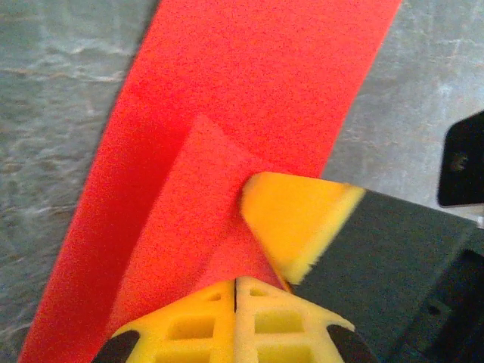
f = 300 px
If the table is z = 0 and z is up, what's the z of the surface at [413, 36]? Its height is 0 cm.
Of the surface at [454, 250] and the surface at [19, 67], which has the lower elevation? It's the surface at [19, 67].
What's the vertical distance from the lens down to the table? The camera is at 8 cm.
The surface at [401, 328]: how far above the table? It's 6 cm up.
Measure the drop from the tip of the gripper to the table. The tips are 2 cm up.
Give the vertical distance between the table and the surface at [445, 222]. Its height is 6 cm.
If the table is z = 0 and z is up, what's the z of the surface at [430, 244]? It's 6 cm up.
